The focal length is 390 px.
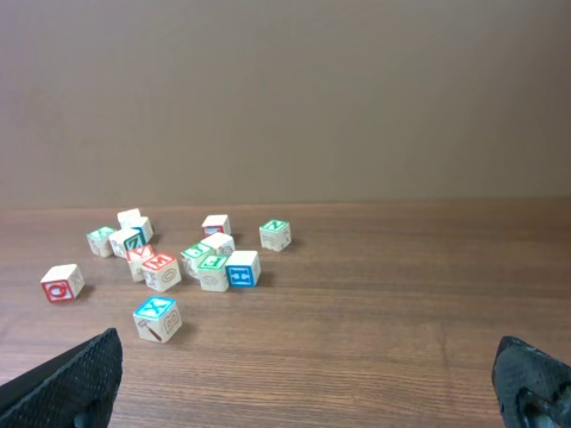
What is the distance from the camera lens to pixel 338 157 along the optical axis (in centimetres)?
60.1

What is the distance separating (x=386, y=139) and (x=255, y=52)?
0.752 ft

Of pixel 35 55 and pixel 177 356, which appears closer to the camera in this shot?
pixel 177 356

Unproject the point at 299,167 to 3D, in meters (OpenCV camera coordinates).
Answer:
(0.023, -0.075, 0.619)

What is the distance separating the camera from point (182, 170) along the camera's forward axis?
0.657 meters

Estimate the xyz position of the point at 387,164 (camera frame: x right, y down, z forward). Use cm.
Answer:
(15.9, -7.7, 59.3)

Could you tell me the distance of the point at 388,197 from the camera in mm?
617

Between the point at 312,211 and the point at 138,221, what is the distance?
25.5 centimetres

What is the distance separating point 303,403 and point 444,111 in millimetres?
441

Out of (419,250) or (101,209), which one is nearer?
(419,250)

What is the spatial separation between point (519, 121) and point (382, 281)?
1.074 ft

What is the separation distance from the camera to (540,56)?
1.611 feet

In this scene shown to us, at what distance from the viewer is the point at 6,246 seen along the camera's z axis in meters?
0.603

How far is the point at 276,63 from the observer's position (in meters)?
0.555

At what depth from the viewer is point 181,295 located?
1.445 ft

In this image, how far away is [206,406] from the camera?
30.4 centimetres

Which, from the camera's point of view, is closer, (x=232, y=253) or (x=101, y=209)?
(x=232, y=253)

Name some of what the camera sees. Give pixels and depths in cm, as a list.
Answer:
- plain wall (312,95): 56.6 cm
- red-marked cube (63,283): 44.7 cm
- blue-marked cube (156,319): 36.2 cm
